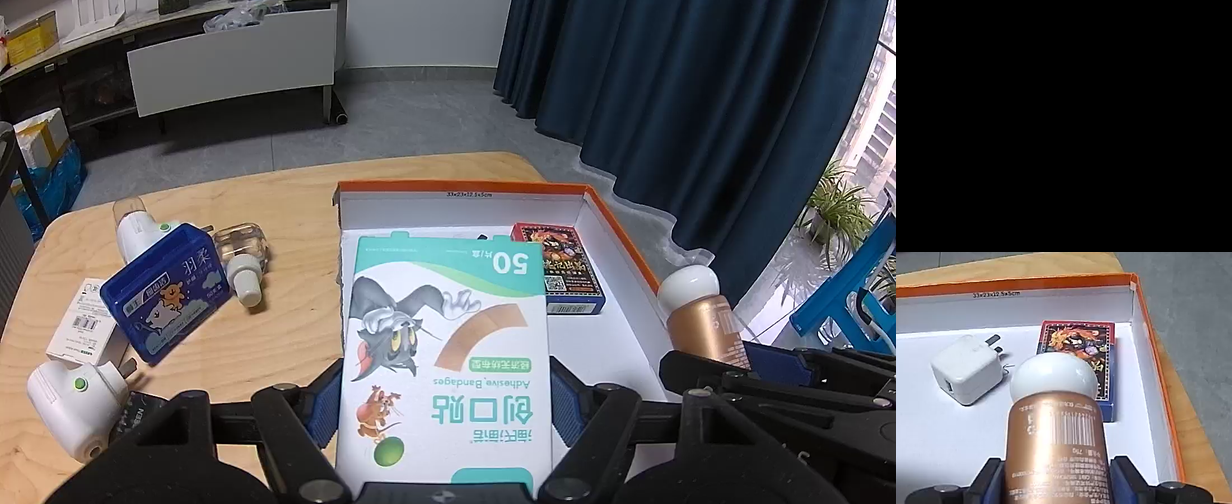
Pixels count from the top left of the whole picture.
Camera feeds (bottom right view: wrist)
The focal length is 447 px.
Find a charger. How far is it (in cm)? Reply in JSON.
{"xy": [964, 374], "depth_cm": 30.9}
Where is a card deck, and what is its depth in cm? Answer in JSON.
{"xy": [1078, 339], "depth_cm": 34.1}
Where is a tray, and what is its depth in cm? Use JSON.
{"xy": [1154, 361], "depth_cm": 28.4}
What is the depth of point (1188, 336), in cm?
96.8
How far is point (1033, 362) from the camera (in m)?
0.152
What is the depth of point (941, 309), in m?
0.378
